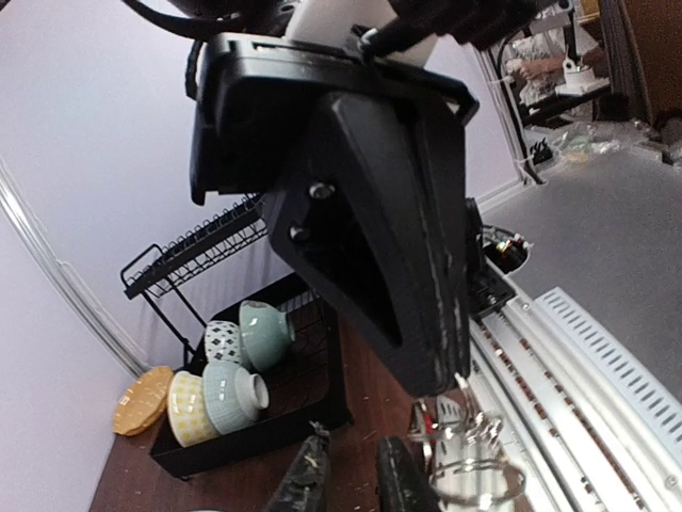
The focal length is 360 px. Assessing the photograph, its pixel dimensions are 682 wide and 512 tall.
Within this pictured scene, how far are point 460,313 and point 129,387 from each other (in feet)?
2.87

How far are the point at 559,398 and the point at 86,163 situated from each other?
0.87m

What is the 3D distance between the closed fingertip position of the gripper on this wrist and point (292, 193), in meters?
0.08

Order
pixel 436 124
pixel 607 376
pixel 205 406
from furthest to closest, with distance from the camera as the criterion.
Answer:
pixel 205 406 → pixel 607 376 → pixel 436 124

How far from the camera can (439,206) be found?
89 mm

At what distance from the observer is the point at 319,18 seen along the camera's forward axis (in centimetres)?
8.5

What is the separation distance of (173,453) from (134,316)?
467mm

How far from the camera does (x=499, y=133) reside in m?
0.65

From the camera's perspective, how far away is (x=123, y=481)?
47.2 cm

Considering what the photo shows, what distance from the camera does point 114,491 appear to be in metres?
0.46

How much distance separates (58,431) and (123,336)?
0.30 meters

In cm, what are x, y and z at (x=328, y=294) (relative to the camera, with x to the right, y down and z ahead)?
(-0.7, 0.9, 11.3)

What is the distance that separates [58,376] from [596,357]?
35.56 inches

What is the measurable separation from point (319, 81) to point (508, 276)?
0.46 metres

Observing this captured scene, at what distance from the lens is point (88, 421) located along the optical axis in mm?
566

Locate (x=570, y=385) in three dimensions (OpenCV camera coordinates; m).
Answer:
(0.219, 0.119, 0.300)

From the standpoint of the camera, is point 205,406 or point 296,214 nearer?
point 296,214

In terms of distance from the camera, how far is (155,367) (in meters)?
0.73

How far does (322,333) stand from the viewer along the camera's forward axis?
583 millimetres

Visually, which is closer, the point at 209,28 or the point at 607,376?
the point at 209,28

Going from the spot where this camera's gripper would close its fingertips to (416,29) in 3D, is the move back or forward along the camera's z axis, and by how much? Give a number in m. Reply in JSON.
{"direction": "back", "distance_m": 0.017}

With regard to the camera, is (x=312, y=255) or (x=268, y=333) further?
(x=268, y=333)

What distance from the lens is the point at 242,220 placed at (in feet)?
1.52

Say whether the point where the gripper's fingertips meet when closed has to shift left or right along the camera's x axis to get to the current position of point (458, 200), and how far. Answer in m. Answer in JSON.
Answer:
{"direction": "right", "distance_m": 0.029}

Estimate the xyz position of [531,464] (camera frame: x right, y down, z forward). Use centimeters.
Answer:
(16.1, 17.7, 26.0)

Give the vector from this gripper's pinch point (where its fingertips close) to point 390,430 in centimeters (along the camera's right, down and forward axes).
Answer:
(4.2, 12.9, 27.6)

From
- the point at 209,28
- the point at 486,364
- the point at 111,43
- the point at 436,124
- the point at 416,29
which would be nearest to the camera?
the point at 416,29
